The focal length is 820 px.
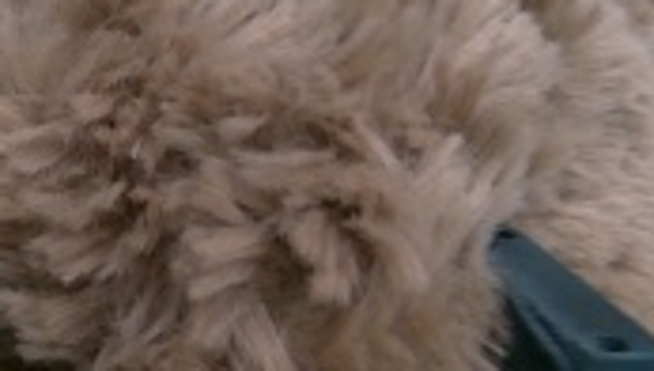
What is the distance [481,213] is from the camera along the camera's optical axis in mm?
91

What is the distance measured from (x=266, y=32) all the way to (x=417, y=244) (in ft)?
0.086

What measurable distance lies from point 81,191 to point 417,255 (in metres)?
0.034

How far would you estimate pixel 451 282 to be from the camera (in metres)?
0.087

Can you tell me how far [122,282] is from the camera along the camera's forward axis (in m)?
0.080

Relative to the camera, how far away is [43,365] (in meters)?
0.080

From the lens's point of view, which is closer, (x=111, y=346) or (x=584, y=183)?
(x=111, y=346)

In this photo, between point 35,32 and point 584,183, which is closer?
point 35,32

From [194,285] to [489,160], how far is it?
0.035 meters

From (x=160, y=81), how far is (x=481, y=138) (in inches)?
1.36

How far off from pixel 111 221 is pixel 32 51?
0.021m

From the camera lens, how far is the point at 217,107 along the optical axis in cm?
8.2

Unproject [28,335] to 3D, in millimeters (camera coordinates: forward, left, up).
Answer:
(78, 30, -15)

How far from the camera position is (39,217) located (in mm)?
79

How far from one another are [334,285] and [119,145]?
2.5 cm

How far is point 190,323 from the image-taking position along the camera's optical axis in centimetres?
7.9

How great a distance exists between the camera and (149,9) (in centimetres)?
8.5

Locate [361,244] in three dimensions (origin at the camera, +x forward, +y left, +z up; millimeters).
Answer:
(83, -3, -6)

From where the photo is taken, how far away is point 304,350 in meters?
0.081

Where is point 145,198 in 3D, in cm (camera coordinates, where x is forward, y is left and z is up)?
(8.0, 1.8, -0.1)

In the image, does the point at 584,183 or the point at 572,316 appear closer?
the point at 572,316
